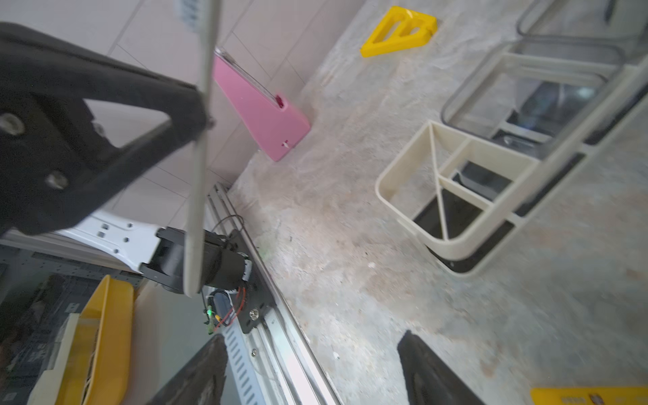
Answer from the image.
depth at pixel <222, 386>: 8.8 cm
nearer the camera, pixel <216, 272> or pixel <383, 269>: pixel <383, 269>
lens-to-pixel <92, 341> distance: 69.0 cm
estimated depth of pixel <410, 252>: 27.3 cm
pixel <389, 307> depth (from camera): 26.5 cm
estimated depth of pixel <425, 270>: 25.6 cm
